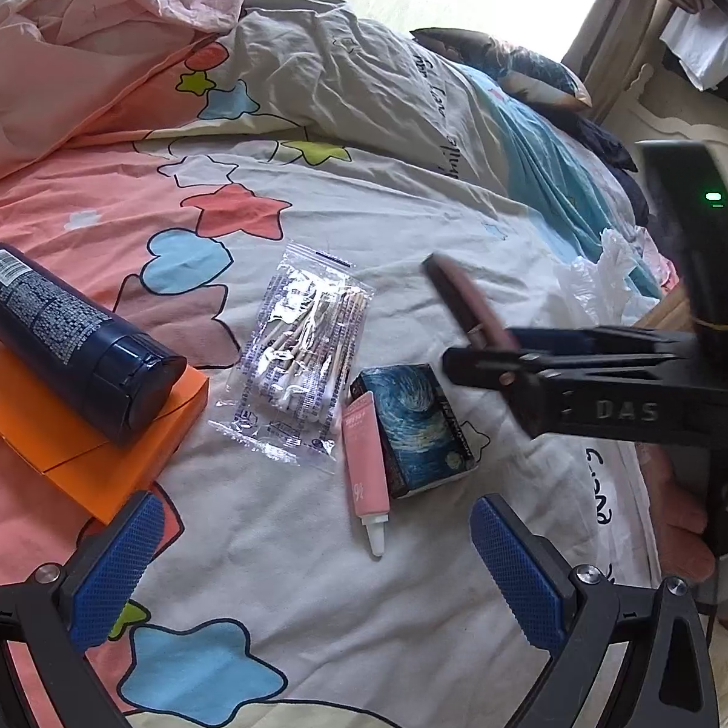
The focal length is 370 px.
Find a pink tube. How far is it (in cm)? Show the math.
Position in the image: (364, 465)
Edge pixels: (346, 478), (385, 473)
Apparent span = sqrt((385 - 346)**2 + (478 - 473)**2) = 39 px
Real span ~ 1.8 cm
Distance = focal length * real span / apparent span = 370 * 1.8 / 39 = 17.1 cm
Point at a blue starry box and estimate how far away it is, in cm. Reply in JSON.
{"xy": [420, 433], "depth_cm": 16.9}
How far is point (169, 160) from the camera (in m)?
0.264
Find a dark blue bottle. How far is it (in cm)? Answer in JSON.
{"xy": [67, 340], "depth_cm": 11.3}
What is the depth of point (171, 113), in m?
0.278
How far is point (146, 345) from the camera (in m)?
0.125
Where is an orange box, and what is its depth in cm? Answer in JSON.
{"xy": [89, 452], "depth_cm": 12.5}
